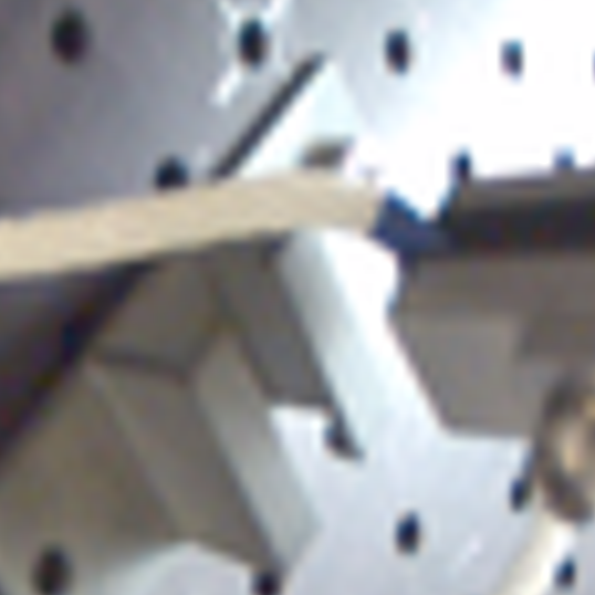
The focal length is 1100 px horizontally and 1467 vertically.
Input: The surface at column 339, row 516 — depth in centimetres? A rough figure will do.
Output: 20cm
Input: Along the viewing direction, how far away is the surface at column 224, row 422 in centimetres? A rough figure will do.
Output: 15cm
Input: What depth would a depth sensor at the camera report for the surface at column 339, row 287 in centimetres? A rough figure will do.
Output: 16cm
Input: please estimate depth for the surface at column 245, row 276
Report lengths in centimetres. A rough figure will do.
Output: 16cm
